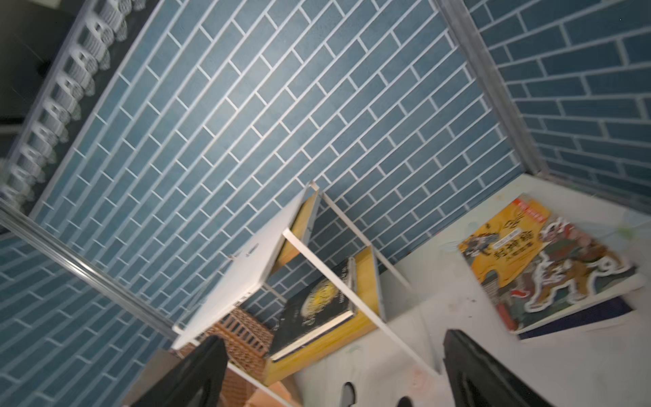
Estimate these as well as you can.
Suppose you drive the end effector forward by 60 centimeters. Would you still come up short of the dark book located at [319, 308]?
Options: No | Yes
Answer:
No
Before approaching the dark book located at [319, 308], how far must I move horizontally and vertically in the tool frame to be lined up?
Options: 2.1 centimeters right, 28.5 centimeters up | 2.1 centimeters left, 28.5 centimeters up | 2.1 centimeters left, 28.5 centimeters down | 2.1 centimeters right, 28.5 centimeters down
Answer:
2.1 centimeters left, 28.5 centimeters down
